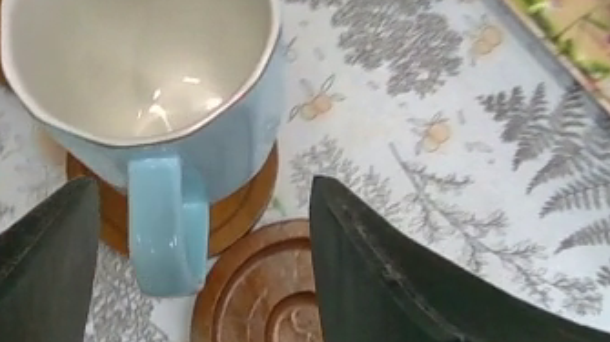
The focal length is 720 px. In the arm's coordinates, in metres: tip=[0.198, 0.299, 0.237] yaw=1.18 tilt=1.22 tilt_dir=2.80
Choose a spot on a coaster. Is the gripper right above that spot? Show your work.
Coaster: pixel (255, 337)
Going straight down, the gripper lands at: (263, 286)
Offset right in the picture ~ -0.003 m
Offset up in the picture ~ -0.023 m
Picture right, in the arm's axes = (cos(yaw), sin(yaw)) = (cos(1.18), sin(1.18)) = (0.381, 0.925)
Picture up, in the arm's axes = (-sin(yaw), cos(yaw)) = (-0.925, 0.381)
Move = offset right * picture right + offset up * picture up = -0.003 * (0.381, 0.925) + (-0.023) * (-0.925, 0.381) = (0.020, -0.012) m
Goal = tip + move = (0.198, 0.299) + (0.020, -0.012) = (0.218, 0.287) m
Distance to move = sqrt(0.020**2 + (-0.012)**2) = 0.023 m
Lined up (within 0.02 m)? 0.023 >= 0.02, so no
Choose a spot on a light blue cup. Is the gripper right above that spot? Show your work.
Light blue cup: pixel (155, 79)
Going straight down, the gripper lands at: (263, 286)
Offset right in the picture ~ -0.032 m
Offset up in the picture ~ 0.064 m
Picture right, in the arm's axes = (cos(yaw), sin(yaw)) = (cos(1.18), sin(1.18)) = (0.381, 0.925)
Picture up, in the arm's axes = (-sin(yaw), cos(yaw)) = (-0.925, 0.381)
Move = offset right * picture right + offset up * picture up = -0.032 * (0.381, 0.925) + 0.064 * (-0.925, 0.381) = (-0.071, -0.005) m
Goal = tip + move = (0.198, 0.299) + (-0.071, -0.005) = (0.127, 0.294) m
Distance to move = sqrt((-0.071)**2 + (-0.005)**2) = 0.071 m
Lined up (within 0.02 m)? 0.071 >= 0.02, so no
